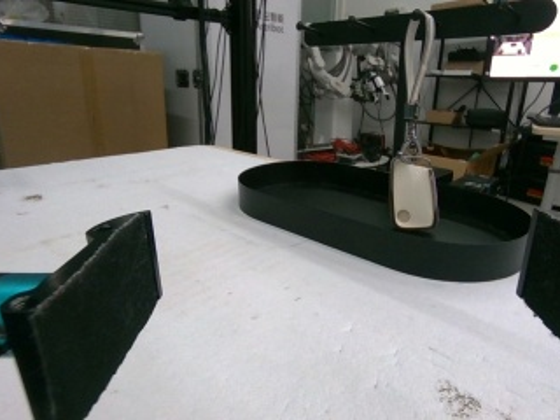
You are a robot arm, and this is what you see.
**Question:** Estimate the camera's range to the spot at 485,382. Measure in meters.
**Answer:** About 0.170 m.

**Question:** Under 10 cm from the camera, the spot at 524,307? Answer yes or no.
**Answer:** No.

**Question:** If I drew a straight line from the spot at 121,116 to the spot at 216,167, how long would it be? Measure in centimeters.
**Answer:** About 138.6 cm.

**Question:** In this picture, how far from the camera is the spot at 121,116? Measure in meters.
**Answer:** About 1.773 m.

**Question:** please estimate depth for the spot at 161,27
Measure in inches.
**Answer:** About 74.9 in.

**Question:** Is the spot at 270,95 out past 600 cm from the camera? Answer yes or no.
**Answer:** No.

